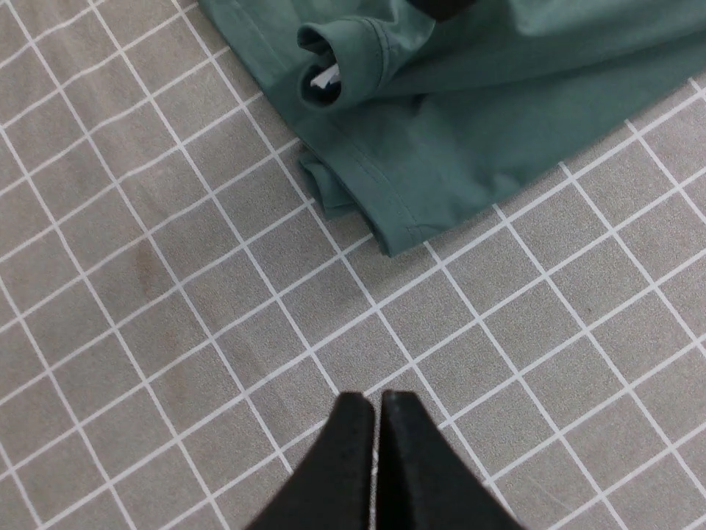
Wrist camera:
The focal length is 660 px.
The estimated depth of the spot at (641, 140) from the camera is 41.7 centimeters.
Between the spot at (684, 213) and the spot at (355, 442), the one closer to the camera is the spot at (355, 442).
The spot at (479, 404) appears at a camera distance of 39.5 centimeters.
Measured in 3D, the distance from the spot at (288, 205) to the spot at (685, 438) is 27.5 centimeters.
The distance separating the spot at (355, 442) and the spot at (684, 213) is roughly 37.9 centimeters.
